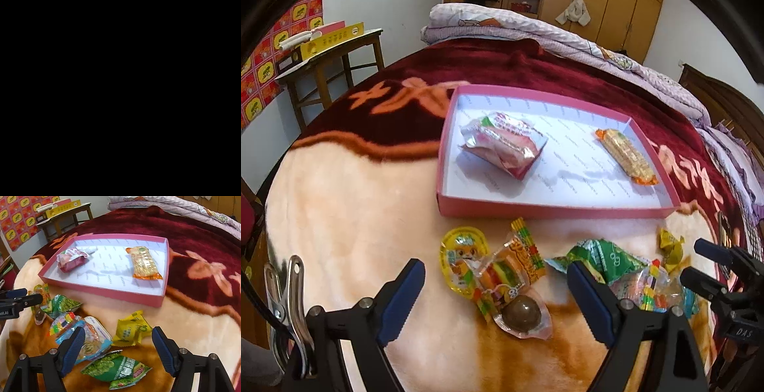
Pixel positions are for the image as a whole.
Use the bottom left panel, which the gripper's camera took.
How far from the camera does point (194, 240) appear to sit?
32.2 centimetres

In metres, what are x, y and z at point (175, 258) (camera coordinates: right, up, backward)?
(0.127, 0.082, -0.232)

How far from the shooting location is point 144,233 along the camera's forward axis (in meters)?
0.342

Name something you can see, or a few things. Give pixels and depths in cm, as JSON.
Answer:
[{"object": "blue-edged bag", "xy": [91, 340], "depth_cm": 13.4}, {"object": "orange-ended wafer bar", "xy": [144, 264], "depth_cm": 20.3}, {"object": "yellow packet", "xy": [132, 331], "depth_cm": 13.2}, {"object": "pink tray", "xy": [100, 289], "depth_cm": 17.7}, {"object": "green pea packet", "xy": [117, 368], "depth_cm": 10.4}, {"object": "colourful candy bag", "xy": [61, 322], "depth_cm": 13.8}]

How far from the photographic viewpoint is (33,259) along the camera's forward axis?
0.369 m

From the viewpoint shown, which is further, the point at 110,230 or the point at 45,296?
the point at 110,230

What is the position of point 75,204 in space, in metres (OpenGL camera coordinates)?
(-0.537, 1.091, -0.985)

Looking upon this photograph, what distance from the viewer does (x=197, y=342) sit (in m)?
0.130

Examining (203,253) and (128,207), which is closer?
(203,253)

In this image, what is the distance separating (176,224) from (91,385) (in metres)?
0.664

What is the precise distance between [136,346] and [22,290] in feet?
0.878

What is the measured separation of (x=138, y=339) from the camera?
13.9 cm

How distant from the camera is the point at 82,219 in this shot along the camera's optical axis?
1.476 metres

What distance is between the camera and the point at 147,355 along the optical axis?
0.134 m

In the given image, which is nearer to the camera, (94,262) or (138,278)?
(138,278)

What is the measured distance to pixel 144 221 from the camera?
45.2cm

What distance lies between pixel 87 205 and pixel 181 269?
1.457 meters

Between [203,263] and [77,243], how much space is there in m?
0.361
